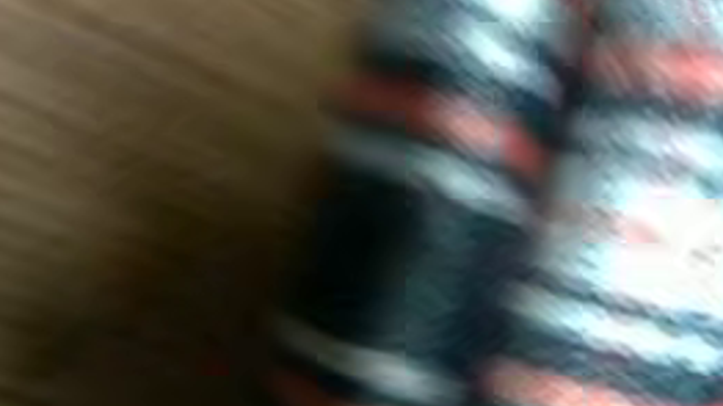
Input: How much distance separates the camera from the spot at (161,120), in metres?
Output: Approximately 0.116 metres.
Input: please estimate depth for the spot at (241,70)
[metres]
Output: It's 0.120 metres away.
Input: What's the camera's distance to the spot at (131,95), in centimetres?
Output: 11.4 centimetres or so.
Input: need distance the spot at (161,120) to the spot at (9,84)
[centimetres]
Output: Just about 1.9 centimetres.
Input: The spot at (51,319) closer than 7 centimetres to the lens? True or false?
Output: false
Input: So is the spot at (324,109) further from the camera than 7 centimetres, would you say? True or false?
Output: true
